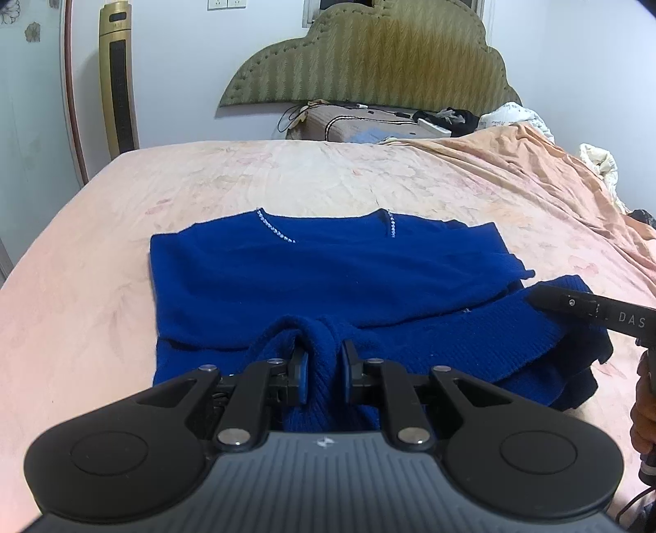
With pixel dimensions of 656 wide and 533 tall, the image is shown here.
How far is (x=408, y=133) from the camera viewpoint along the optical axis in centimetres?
109.6

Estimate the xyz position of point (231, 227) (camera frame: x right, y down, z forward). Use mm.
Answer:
(-120, -57, 377)

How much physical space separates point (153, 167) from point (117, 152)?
26.81 inches

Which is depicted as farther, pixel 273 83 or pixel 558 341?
pixel 273 83

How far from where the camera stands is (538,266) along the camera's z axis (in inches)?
15.72

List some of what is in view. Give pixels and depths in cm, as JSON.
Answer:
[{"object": "pink bedspread", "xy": [287, 176], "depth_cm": 53.1}, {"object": "pillow", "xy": [361, 123], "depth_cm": 107.3}, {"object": "headboard", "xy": [369, 62], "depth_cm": 128.7}, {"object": "blue sweater", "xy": [328, 267], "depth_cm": 32.0}]

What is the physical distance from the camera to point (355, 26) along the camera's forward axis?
1.137m

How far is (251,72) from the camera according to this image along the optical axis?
1.156 metres

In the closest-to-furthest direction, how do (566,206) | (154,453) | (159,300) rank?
1. (154,453)
2. (159,300)
3. (566,206)

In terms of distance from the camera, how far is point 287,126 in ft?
4.445

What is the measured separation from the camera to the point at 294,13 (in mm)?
1054

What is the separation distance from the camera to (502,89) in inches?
63.24

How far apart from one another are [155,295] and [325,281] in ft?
0.556

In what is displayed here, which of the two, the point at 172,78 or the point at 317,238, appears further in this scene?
the point at 172,78

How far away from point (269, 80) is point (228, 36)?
0.307 meters

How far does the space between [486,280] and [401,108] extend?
1534 millimetres

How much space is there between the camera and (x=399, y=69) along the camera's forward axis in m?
1.358

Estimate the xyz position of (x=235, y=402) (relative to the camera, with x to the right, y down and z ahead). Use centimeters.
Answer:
(-2.3, 3.3, 7.1)
